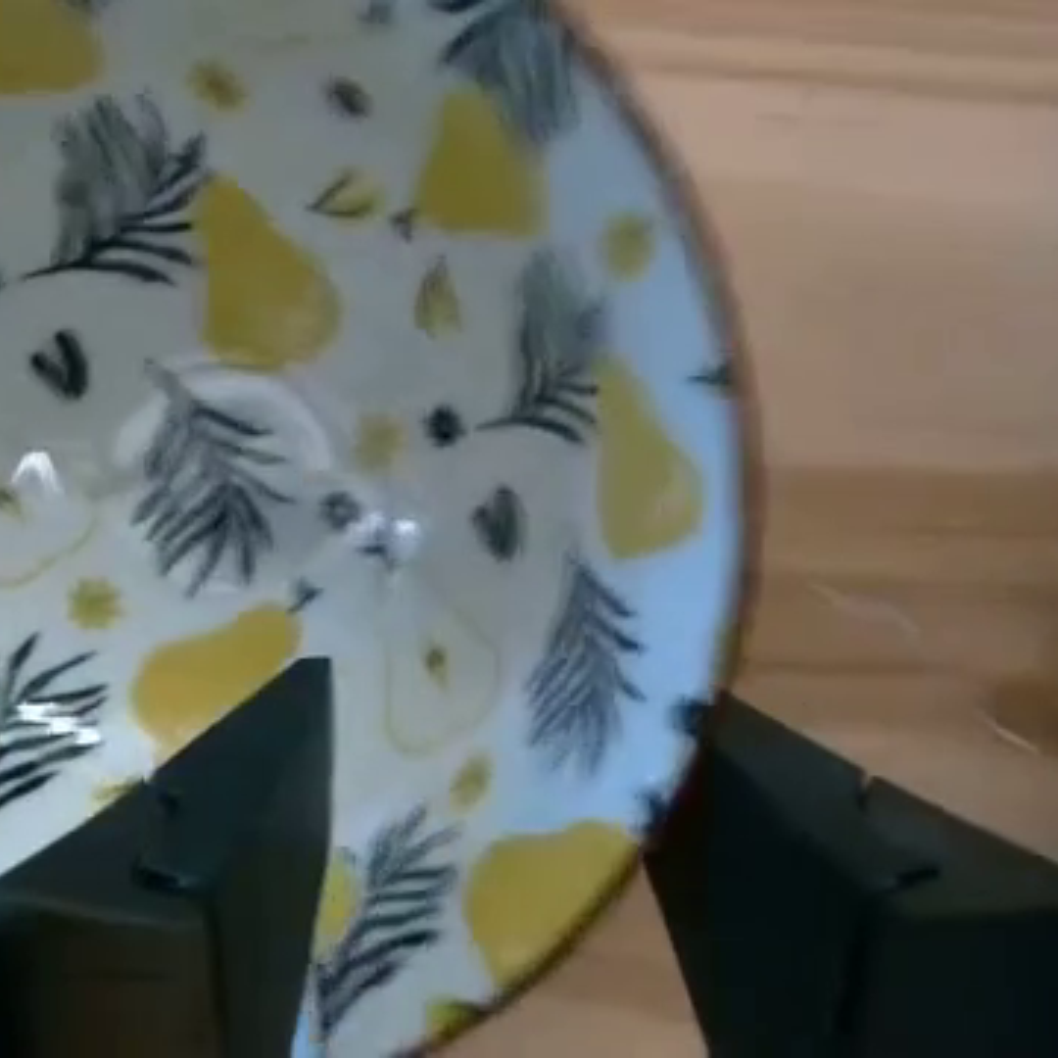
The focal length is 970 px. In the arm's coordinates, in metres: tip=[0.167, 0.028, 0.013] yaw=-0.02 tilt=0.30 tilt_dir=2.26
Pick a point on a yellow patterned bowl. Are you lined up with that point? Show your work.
Yellow patterned bowl: pixel (22, 518)
Where the gripper would land: (516, 631)
Offset right in the image ≈ -0.056 m
Offset up in the image ≈ 0.020 m
Image right, in the arm's axes = (cos(yaw), sin(yaw)) = (cos(-0.02), sin(-0.02)) = (1.000, -0.020)
Image up, in the arm's axes = (-sin(yaw), cos(yaw)) = (0.020, 1.000)
Move = offset right · image right + offset up · image up = -0.056 · (1.000, -0.020) + 0.020 · (0.020, 1.000) = (-0.056, 0.021) m
Goal = tip + move = (0.167, 0.028) + (-0.056, 0.021) = (0.111, 0.049) m
Distance to move = √((-0.056)² + 0.021²) = 0.060 m
Lined up (within 0.02 m)? 0.060 ≥ 0.02, so no
